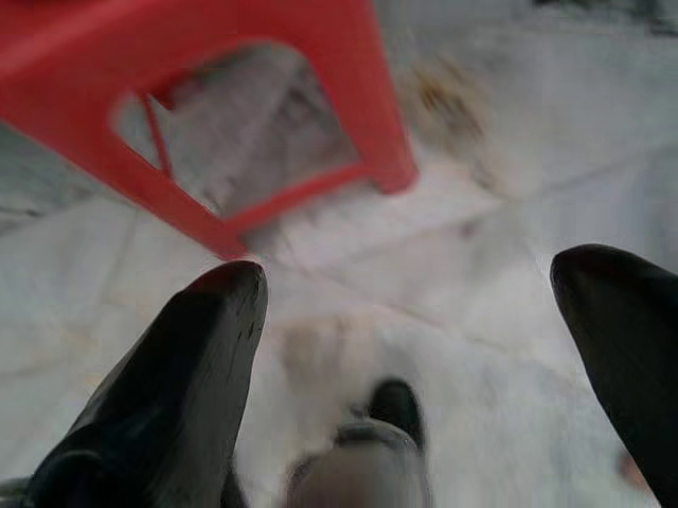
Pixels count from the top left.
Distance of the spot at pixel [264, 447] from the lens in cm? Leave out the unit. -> 63.4
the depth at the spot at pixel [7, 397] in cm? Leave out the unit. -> 77.2
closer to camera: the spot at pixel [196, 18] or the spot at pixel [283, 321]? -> spot at pixel [196, 18]
